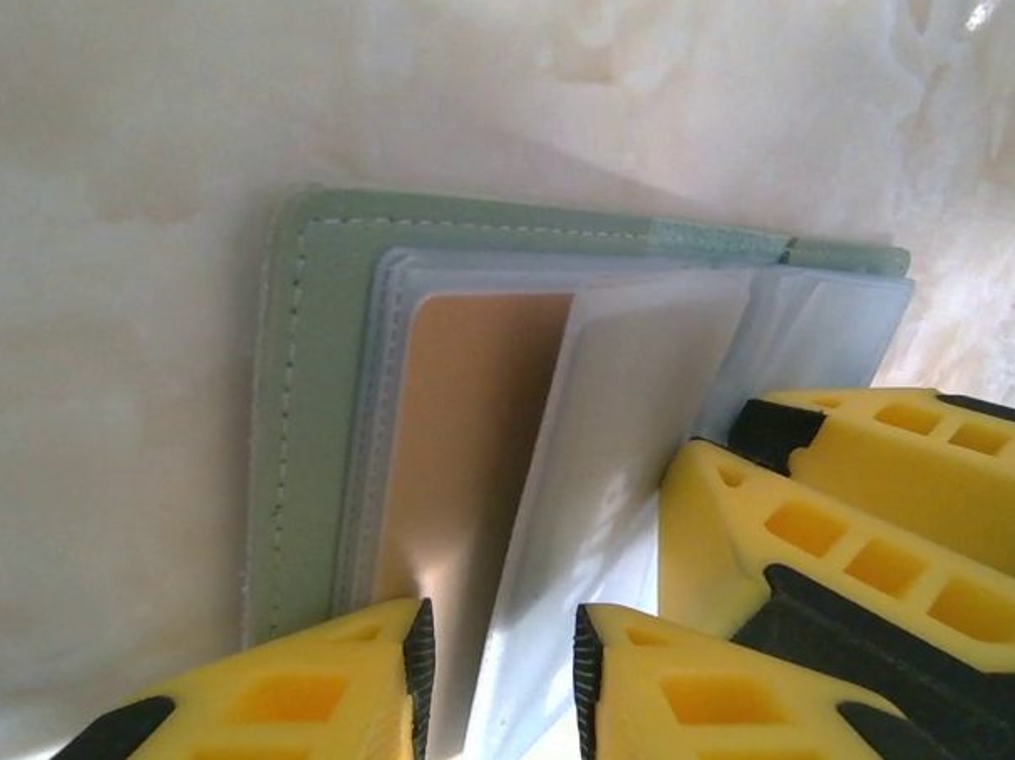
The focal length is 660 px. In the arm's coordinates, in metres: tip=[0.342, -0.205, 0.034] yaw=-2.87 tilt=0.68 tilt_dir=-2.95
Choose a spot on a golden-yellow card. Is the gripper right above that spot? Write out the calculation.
Golden-yellow card: at (469, 439)
Where the gripper would land: (461, 589)
Gap right in the image: about 0.001 m
Gap up in the image: about 0.027 m
Image right, in the arm's axes = (cos(yaw), sin(yaw)) = (cos(-2.87), sin(-2.87)) = (-0.963, -0.268)
Image up, in the arm's axes = (-sin(yaw), cos(yaw)) = (0.268, -0.963)
Move = gap right * image right + gap up * image up = 0.001 * (-0.963, -0.268) + 0.027 * (0.268, -0.963) = (0.006, -0.026) m
New position = tip + move = (0.342, -0.205) + (0.006, -0.026) = (0.348, -0.231) m
Distance to move = sqrt(0.006^2 + (-0.026)^2) = 0.027 m
Lined up (within 0.02 m)? 0.027 >= 0.02, so no
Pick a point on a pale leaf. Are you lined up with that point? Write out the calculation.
Pale leaf: at (628, 412)
Where the gripper would land: (461, 589)
Gap right in the image: about 0.032 m
Gap up in the image: about 0.021 m
Image right, in the arm's axes = (cos(yaw), sin(yaw)) = (cos(-2.87), sin(-2.87)) = (-0.963, -0.268)
Image up, in the arm's axes = (-sin(yaw), cos(yaw)) = (0.268, -0.963)
Move = gap right * image right + gap up * image up = 0.032 * (-0.963, -0.268) + 0.021 * (0.268, -0.963) = (-0.025, -0.029) m
New position = tip + move = (0.342, -0.205) + (-0.025, -0.029) = (0.317, -0.234) m
Distance to move = sqrt((-0.025)^2 + (-0.029)^2) = 0.038 m
Lined up (within 0.02 m)? 0.038 >= 0.02, so no
